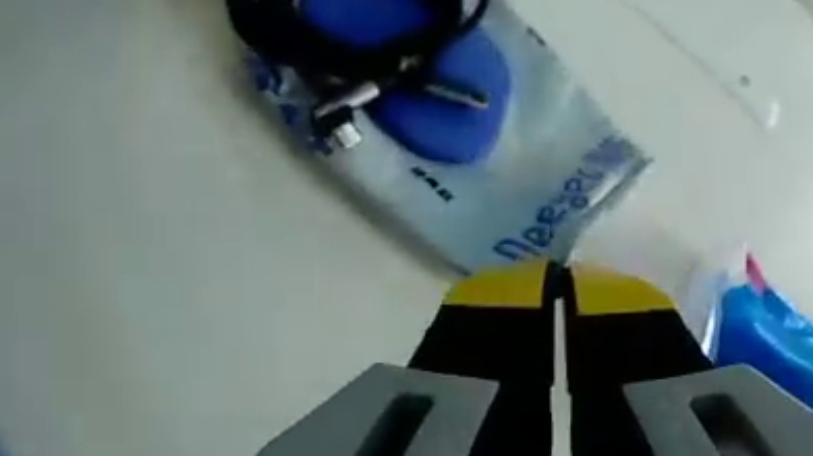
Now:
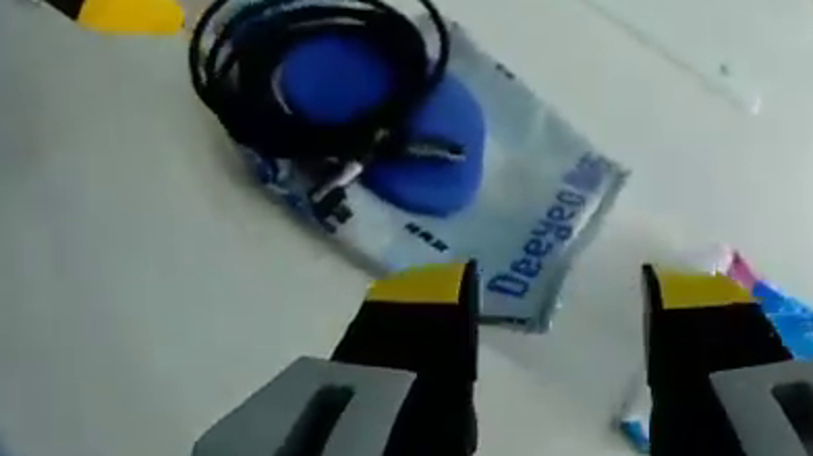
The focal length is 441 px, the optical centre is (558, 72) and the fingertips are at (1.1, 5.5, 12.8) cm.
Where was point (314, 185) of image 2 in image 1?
[318, 101]
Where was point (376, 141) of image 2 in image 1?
[400, 69]
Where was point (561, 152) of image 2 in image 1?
[585, 127]
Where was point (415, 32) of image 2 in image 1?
out of view
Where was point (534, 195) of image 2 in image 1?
[552, 164]
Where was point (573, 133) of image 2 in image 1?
[600, 112]
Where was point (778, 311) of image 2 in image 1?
[785, 322]
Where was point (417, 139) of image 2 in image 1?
[440, 81]
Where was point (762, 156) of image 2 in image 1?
[774, 168]
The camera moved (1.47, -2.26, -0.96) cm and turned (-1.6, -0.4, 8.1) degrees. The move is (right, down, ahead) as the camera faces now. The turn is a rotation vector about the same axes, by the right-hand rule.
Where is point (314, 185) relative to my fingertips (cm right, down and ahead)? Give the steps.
In image 1: (318, 101)
Lens distortion: too large to triangulate
Depth by eye ~ 13.7 cm
Right of the camera ~ -8.8 cm
Down from the camera ~ 4.0 cm
Offset = (right, down, depth) - fingertips = (-8.8, 4.0, 13.7) - (1.1, 5.5, 12.8) = (-9.9, -1.5, 0.9) cm
Between the fingers? no
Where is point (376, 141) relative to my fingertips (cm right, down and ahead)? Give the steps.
In image 1: (400, 69)
Lens distortion: too large to triangulate
Depth by eye ~ 15.2 cm
Right of the camera ~ -6.7 cm
Down from the camera ~ 2.6 cm
Offset = (right, down, depth) - fingertips = (-6.7, 2.6, 15.2) - (1.1, 5.5, 12.8) = (-7.8, -2.9, 2.4) cm
Between the fingers? no
